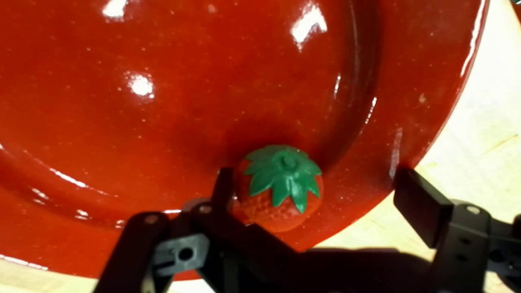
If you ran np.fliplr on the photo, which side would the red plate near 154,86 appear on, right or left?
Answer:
right
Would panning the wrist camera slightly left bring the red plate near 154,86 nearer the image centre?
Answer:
yes
